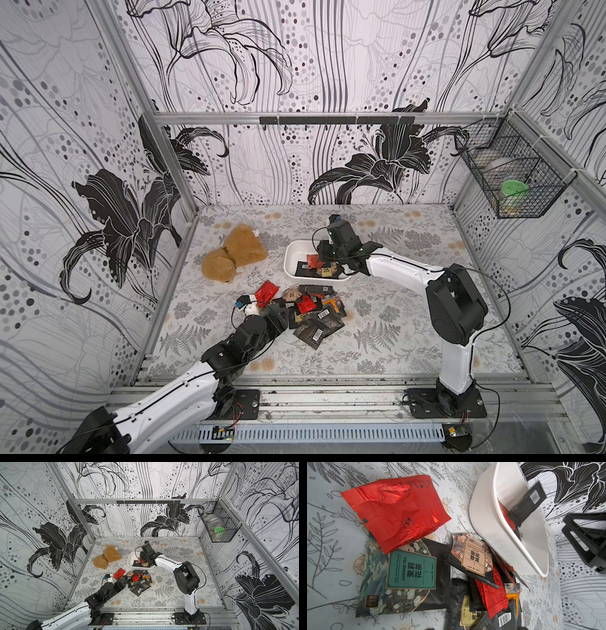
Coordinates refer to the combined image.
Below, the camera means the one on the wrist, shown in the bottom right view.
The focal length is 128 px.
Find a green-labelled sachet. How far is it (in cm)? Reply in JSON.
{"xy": [410, 572], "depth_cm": 13.2}
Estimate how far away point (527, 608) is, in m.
0.343
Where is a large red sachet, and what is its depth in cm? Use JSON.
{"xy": [396, 509], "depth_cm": 12.0}
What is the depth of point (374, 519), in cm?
11.3
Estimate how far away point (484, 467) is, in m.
0.296
